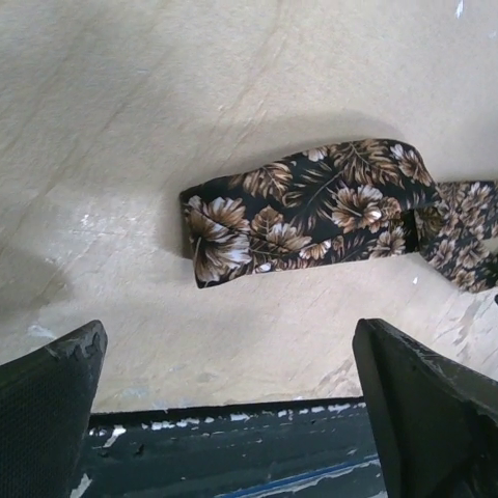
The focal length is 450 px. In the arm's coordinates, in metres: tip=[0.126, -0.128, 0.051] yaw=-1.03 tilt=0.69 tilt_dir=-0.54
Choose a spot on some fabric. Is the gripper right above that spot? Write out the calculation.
Fabric: pixel (344, 202)
Spot straight below the gripper: (175, 269)
Error right in the image ≈ 0.061 m
Error up in the image ≈ 0.024 m
Image right, in the arm's axes = (cos(yaw), sin(yaw)) = (cos(-1.03), sin(-1.03)) = (0.515, -0.857)
Image up, in the arm's axes = (-sin(yaw), cos(yaw)) = (0.857, 0.515)
Move = error right * image right + error up * image up = 0.061 * (0.515, -0.857) + 0.024 * (0.857, 0.515) = (0.052, -0.040) m
Target = tip + move = (0.126, -0.128) + (0.052, -0.040) = (0.178, -0.168) m
Length of the move = sqrt(0.052^2 + (-0.040)^2) = 0.066 m
Lined up (within 0.02 m)? 0.066 >= 0.02, so no
